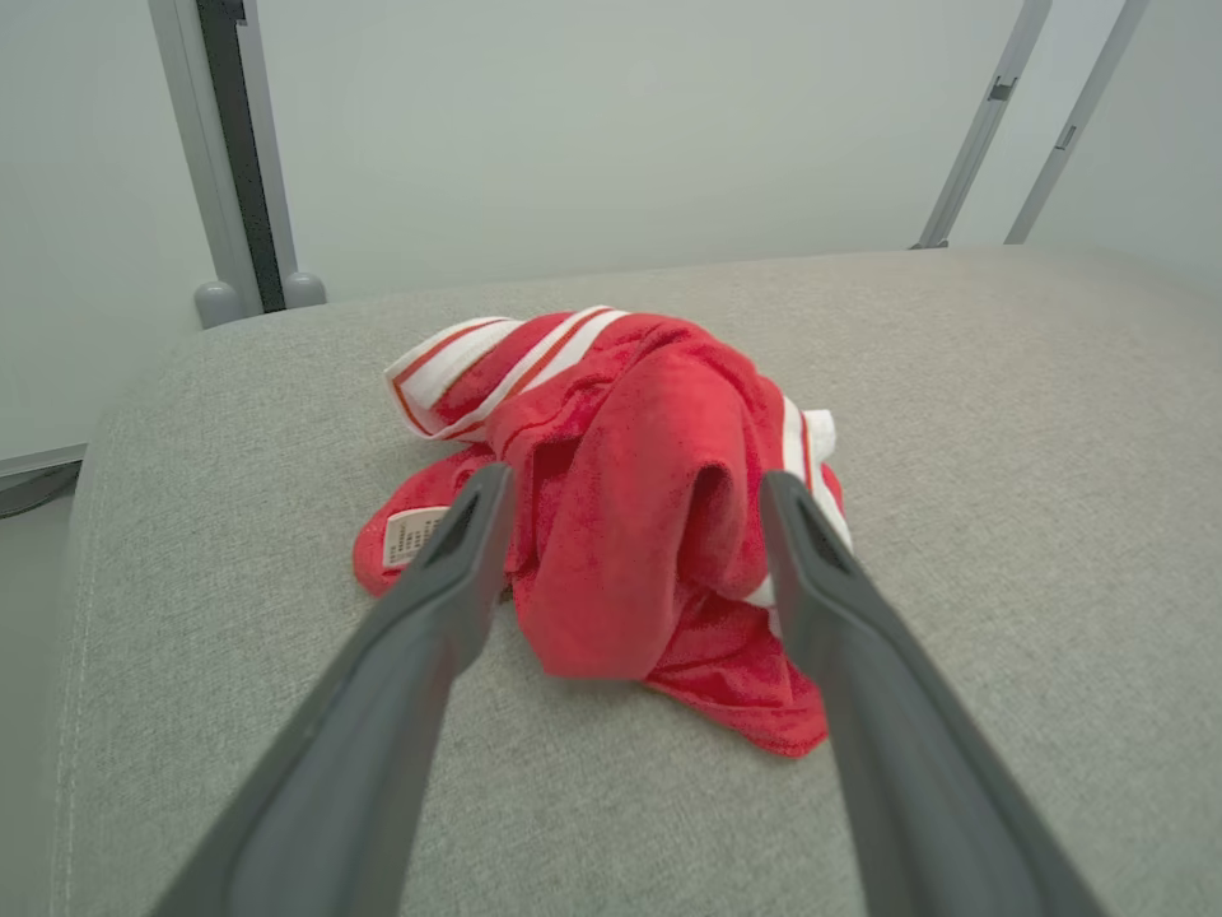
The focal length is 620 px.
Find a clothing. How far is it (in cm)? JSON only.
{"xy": [637, 422], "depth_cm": 15.9}
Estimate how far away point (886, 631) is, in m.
0.074
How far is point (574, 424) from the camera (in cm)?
17.7
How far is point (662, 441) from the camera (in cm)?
15.0
